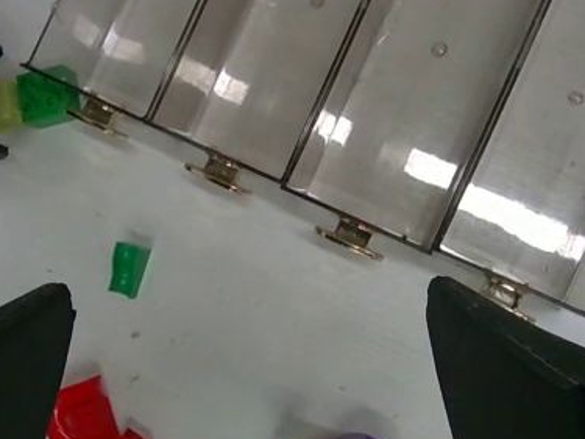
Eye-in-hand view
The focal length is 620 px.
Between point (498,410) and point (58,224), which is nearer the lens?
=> point (498,410)
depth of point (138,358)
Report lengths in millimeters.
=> 375
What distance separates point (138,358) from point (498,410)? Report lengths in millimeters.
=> 305
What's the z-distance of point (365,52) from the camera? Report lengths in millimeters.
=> 361
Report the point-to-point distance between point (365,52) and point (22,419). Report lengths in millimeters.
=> 295
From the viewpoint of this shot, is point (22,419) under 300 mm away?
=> yes
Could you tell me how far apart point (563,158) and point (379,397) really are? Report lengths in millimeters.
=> 167
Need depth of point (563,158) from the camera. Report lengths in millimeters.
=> 342
